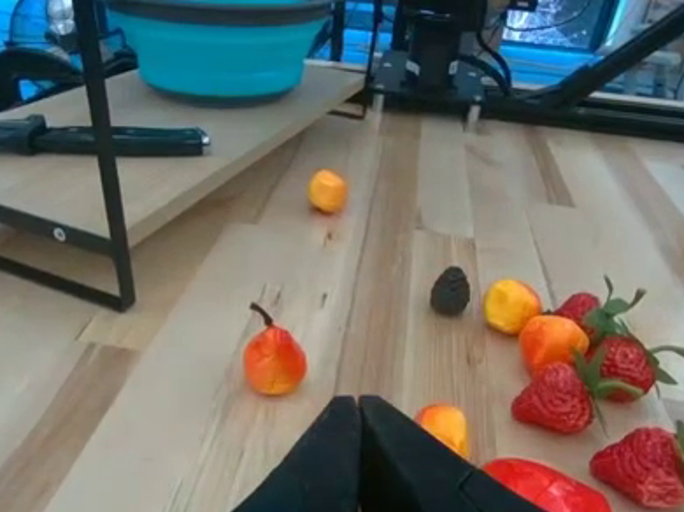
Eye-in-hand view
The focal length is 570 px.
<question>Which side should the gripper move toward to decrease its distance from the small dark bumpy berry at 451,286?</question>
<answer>Right.</answer>
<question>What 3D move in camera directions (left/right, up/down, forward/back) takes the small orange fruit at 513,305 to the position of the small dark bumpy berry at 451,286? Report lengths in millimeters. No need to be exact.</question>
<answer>Left by 30 millimetres, up by 12 millimetres, forward by 17 millimetres.</answer>
